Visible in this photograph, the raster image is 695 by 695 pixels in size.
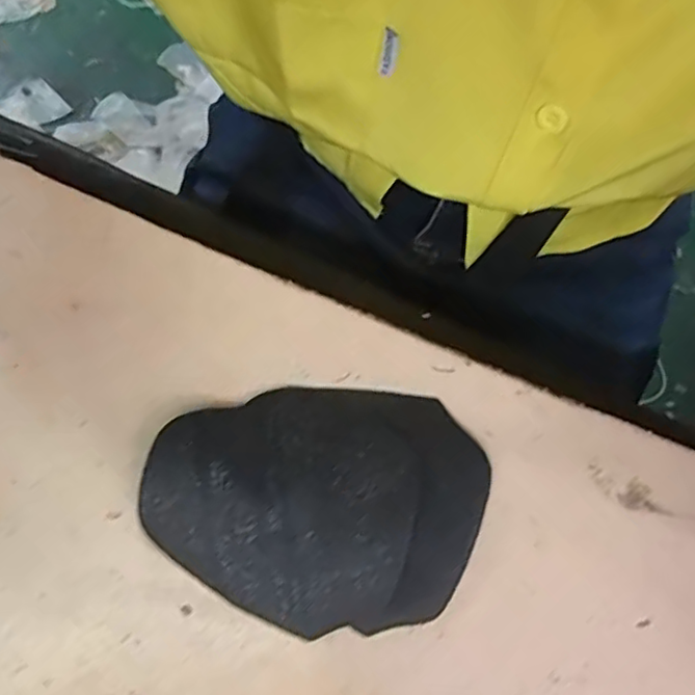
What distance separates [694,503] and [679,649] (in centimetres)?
5.7

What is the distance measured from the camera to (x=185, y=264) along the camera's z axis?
289mm

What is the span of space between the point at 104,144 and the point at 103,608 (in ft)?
3.60

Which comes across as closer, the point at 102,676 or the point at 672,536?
the point at 102,676

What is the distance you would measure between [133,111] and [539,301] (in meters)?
1.02

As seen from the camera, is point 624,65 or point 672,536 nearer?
point 624,65

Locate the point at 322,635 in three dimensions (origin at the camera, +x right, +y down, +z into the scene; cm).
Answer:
(-0.9, 10.7, 24.8)

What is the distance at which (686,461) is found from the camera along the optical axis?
0.28m

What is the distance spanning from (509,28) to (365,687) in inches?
9.80

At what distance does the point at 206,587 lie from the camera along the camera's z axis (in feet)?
0.82

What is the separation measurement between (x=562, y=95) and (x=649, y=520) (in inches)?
6.90

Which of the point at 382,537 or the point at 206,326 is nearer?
the point at 382,537

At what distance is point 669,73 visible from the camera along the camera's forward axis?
0.778 ft

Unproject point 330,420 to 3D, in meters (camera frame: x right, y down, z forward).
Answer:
(-0.007, 0.029, 0.267)

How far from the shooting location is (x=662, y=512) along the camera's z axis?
26.9 cm

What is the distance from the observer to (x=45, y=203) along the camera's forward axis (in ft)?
0.97

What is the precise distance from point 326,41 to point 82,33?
1.21 metres

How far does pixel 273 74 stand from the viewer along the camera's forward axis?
1.032ft

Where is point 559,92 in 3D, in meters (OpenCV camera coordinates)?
(0.084, -0.101, 0.257)

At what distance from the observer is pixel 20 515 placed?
25.5cm

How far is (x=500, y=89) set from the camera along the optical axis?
0.26 m
